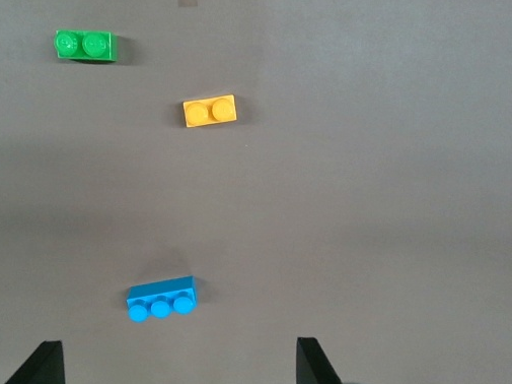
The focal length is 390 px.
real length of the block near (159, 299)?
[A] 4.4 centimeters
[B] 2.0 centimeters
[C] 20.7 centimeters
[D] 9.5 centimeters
D

